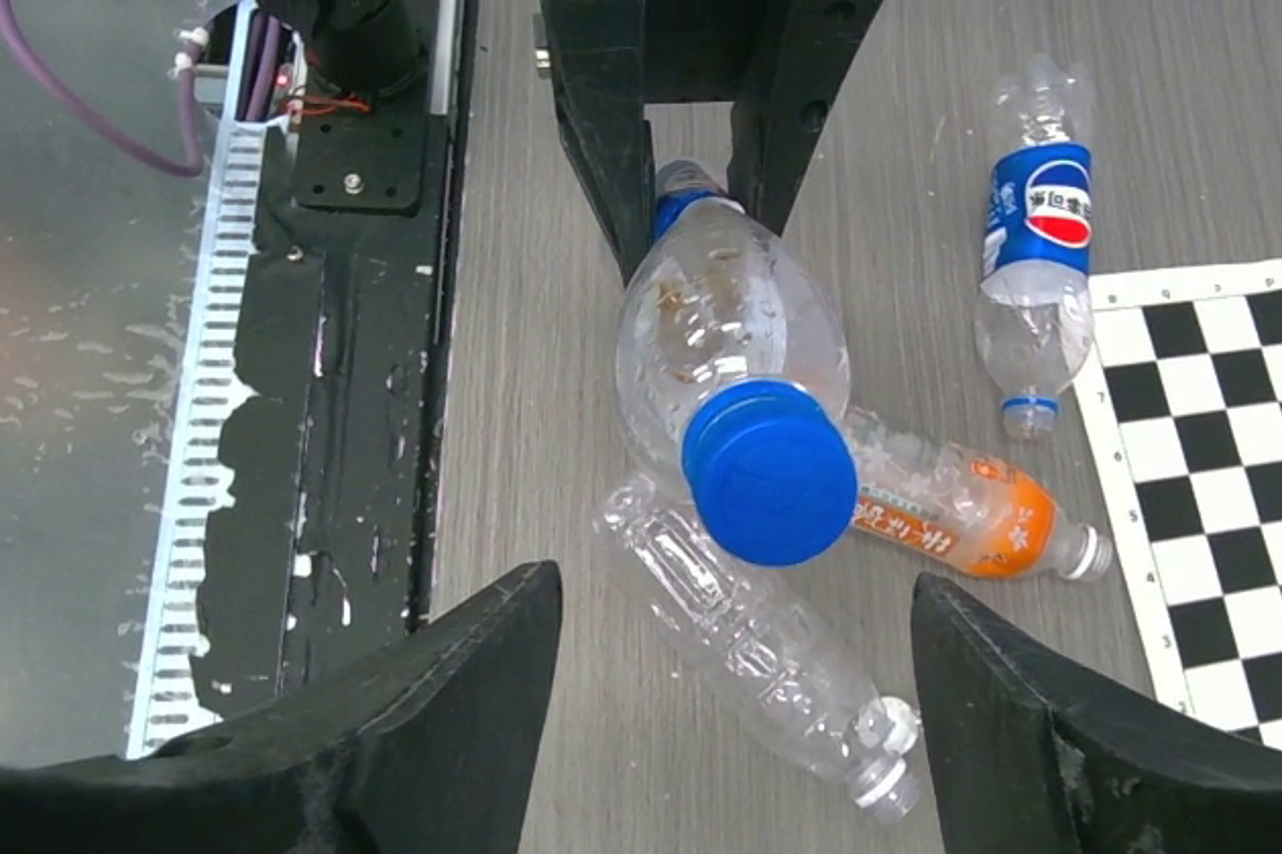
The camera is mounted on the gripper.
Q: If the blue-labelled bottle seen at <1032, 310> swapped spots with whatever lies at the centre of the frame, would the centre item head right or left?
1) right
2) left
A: 1
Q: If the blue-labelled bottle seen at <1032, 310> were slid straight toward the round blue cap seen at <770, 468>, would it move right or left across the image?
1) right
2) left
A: 2
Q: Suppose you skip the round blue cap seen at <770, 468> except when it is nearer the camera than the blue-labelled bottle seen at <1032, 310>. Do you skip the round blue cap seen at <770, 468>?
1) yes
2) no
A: 2
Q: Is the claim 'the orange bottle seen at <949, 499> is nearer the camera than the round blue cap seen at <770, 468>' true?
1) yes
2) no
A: 2
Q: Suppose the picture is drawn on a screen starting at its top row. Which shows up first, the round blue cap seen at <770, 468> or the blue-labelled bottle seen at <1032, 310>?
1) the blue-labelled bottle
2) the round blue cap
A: 1
